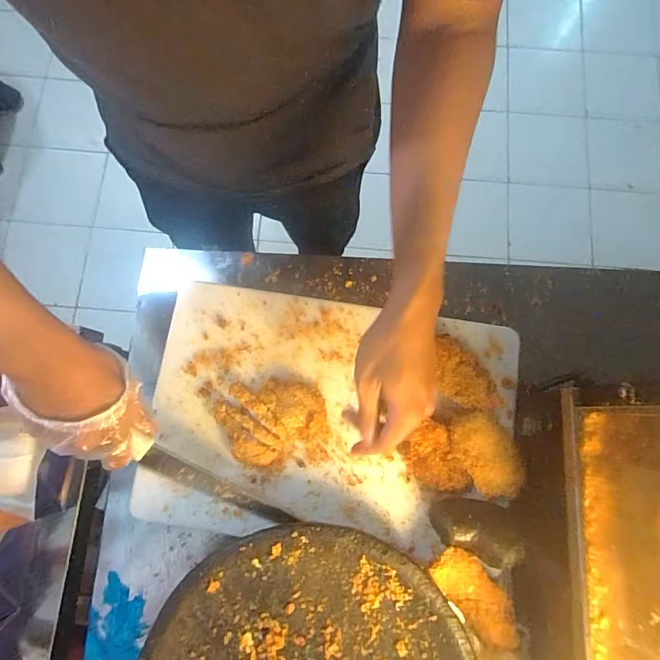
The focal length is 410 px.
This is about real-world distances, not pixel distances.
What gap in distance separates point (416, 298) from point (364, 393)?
0.301 feet

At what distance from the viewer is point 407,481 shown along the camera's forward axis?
0.493 metres

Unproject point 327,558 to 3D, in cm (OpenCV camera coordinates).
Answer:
(-0.2, 24.0, 42.6)

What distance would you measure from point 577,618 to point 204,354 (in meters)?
0.472

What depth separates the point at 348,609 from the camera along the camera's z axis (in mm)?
429

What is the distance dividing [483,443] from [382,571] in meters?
0.176

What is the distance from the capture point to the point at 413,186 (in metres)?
0.343

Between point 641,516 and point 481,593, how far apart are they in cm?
19.1

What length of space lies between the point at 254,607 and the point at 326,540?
0.103m

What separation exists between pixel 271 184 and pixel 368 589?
0.521m

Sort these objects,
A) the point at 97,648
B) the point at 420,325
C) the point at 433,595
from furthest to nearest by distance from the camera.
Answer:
the point at 97,648 → the point at 433,595 → the point at 420,325

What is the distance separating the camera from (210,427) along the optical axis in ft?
1.663

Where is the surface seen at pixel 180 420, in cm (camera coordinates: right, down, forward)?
(-18.6, 11.3, 50.7)

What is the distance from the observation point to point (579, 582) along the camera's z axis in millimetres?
363

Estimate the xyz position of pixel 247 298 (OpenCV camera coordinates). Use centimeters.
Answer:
(-10.9, -4.2, 53.5)

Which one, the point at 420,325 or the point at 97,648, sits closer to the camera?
the point at 420,325

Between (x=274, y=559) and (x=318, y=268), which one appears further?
(x=318, y=268)

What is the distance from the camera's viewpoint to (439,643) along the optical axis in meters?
0.410

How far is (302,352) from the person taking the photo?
20.66 inches

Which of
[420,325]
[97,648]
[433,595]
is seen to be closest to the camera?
[420,325]

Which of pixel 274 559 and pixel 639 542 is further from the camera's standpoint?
pixel 274 559

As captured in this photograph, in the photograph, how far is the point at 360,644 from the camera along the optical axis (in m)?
0.426

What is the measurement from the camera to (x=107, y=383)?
1.223ft
